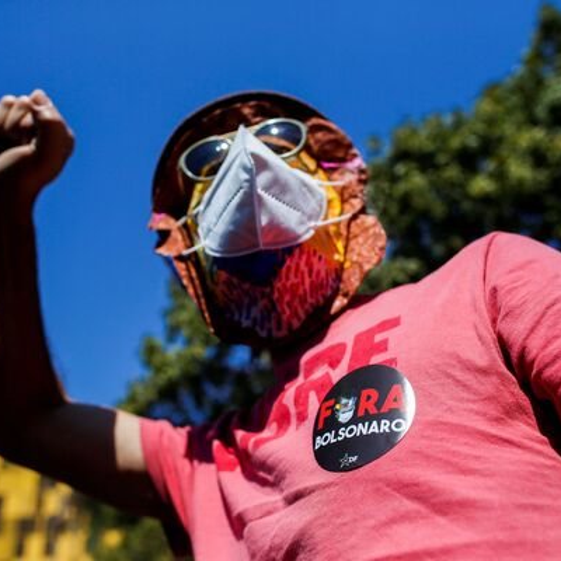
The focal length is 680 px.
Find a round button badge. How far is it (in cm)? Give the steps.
Location: (362, 418)
Edges: (320, 466), (401, 375)
Apparent size = sqrt((401 - 320)^2 + (466 - 375)^2) = 122 px
True size: about 8.9 cm
Distance = focal length * true size / apparent size = 680 * 8.9 / 122 = 49.6 cm
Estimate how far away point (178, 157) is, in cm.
78.4
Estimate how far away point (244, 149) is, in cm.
69.4
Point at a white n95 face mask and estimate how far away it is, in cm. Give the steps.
Location: (258, 202)
Edges: (181, 220), (321, 188)
Apparent size = sqrt((321 - 181)^2 + (220 - 188)^2) = 144 px
True size: about 14.3 cm
Distance = focal length * true size / apparent size = 680 * 14.3 / 144 = 67.5 cm
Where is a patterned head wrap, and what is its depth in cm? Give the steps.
Location: (269, 274)
Edges: (233, 97), (298, 338)
Apparent size = sqrt((298 - 233)^2 + (338 - 97)^2) = 250 px
True size: about 26.1 cm
Distance = focal length * true size / apparent size = 680 * 26.1 / 250 = 71.0 cm
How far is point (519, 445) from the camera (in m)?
0.446
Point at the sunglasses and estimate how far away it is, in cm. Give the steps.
Location: (220, 145)
Edges: (178, 164), (307, 128)
Apparent size = sqrt((307 - 178)^2 + (164 - 128)^2) = 134 px
True size: about 14.7 cm
Distance = focal length * true size / apparent size = 680 * 14.7 / 134 = 74.6 cm
